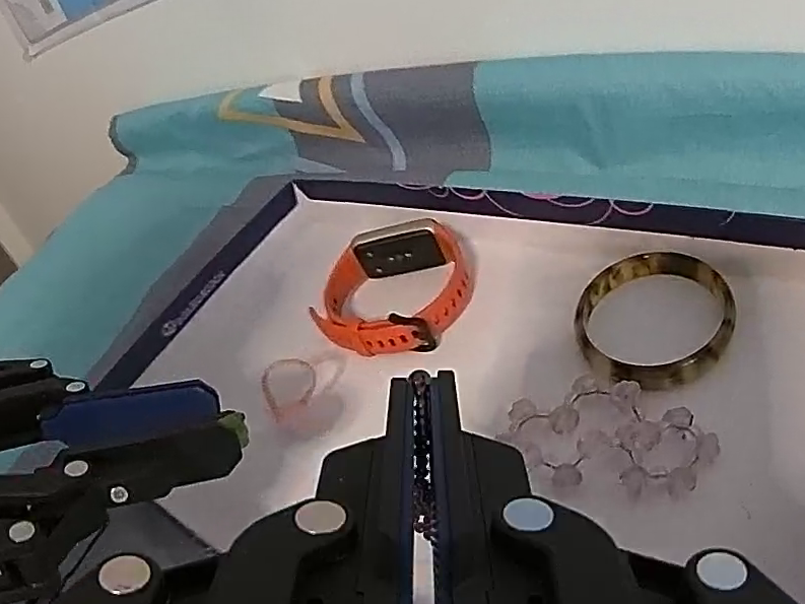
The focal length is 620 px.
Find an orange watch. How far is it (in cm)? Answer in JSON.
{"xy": [418, 244], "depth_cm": 28.2}
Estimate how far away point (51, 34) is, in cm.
60.2
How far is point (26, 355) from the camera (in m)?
0.373
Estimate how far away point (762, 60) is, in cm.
25.6
